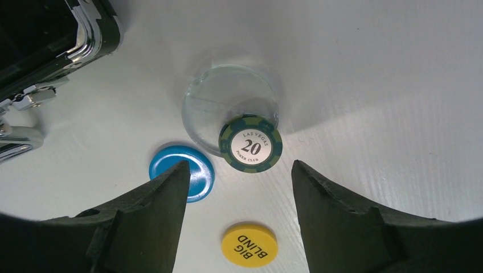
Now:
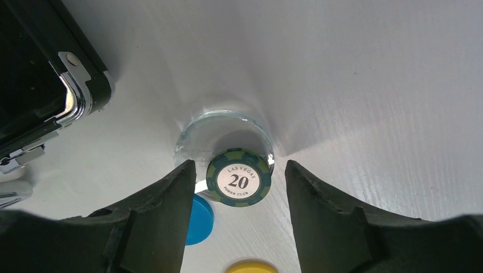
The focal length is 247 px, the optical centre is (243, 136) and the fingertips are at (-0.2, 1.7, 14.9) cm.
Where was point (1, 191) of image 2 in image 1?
[14, 135]
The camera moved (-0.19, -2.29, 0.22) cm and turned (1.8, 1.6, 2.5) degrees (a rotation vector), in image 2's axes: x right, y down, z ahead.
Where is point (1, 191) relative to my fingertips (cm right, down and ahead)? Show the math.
Same point in image 1: (14, 135)
Lens distortion: small
Without the rotation = (14, 135) rotated by (-1.8, -1.6, -2.5) degrees = (1, 153)
Shift in y = 153 - 191 = -38 px
Pixels from centre = 153 - 136 = 17 px
Depth = (focal length * move down - pixels from centre * move ahead) / shift = (247 * (-2.29) - 17 * 0.22) / (-38) = (-565.63 - 3.74) / (-38) = -569.37 / (-38) = 15.0 cm
Right of the camera ≈ -14.9 cm
Down from the camera ≈ 3.4 cm
Offset = (right, down, depth) - fingertips = (-14.9, 3.4, 15.0) - (-0.2, 1.7, 14.9) = (-14.7, 1.7, 0.1) cm
Between the fingers? no
